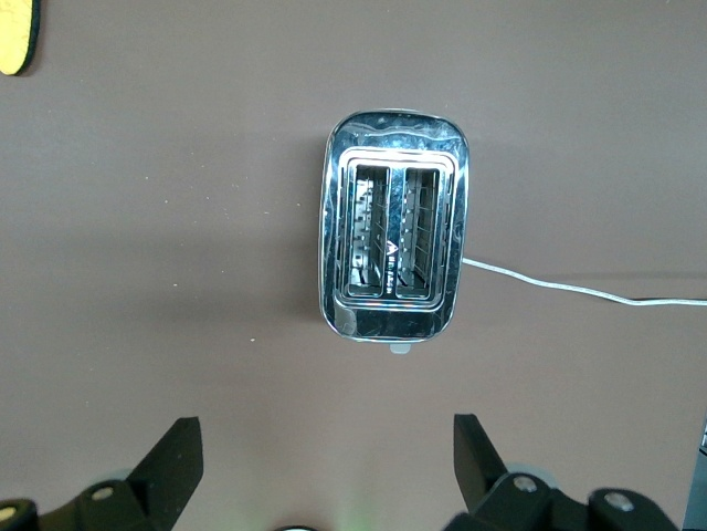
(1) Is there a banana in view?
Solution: No, there isn't.
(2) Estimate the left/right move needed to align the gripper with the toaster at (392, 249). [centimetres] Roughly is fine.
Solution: right by 5
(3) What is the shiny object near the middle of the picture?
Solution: A two-slot toaster.
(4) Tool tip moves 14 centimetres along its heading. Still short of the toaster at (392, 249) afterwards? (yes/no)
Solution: Yes.
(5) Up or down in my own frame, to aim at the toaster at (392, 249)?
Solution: up
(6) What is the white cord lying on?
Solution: The white cord is lying on the grey-brown surface.
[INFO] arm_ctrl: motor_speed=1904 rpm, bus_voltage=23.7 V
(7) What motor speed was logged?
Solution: 1904 rpm
